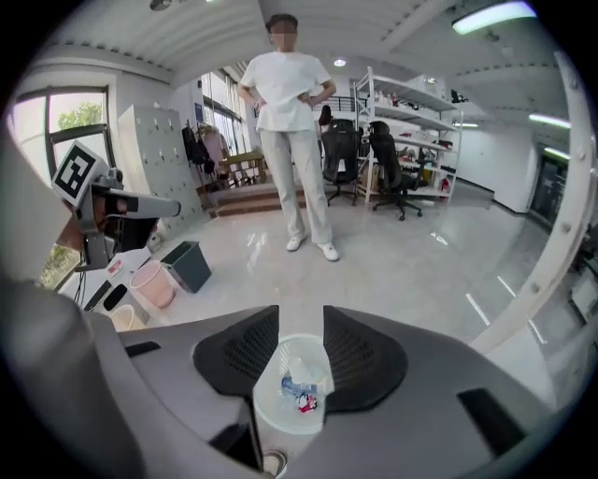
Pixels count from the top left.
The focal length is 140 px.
I need the actual distance from the spot at pixel (346,249) to the spot at pixel (402,161), not the on-screen one. Reply in plain English.
That's roughly 1.89 m.
What's the depth to the spot at pixel (349,256)? Reply in plain English.
Its depth is about 1.06 m.
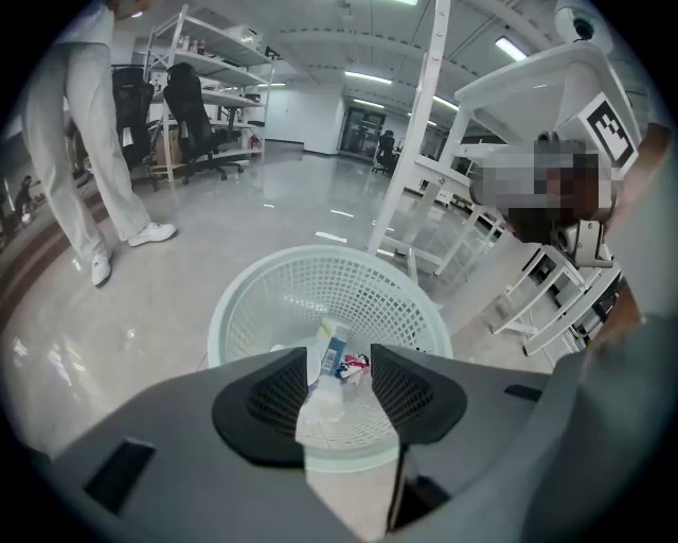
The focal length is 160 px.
I need the actual distance from the spot at pixel (293,244) to the spot at pixel (255,203), not the on-screen one. Reply in plain English.
That's roughly 0.54 m.
What's the depth to the spot at pixel (225,217)? Reply in plain English.
Its depth is about 0.73 m.
